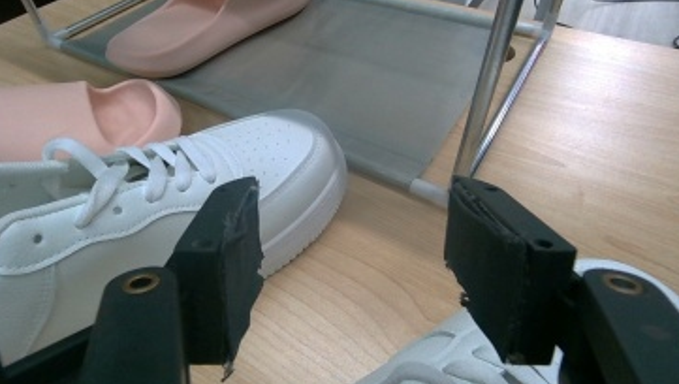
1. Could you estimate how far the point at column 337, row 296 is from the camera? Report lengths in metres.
~0.238m
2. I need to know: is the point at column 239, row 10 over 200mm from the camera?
Yep
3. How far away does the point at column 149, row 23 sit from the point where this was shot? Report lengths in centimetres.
~39.9cm
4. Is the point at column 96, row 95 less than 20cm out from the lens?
Nope
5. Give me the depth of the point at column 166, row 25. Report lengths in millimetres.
~396mm
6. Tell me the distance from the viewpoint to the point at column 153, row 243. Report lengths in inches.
~7.2in
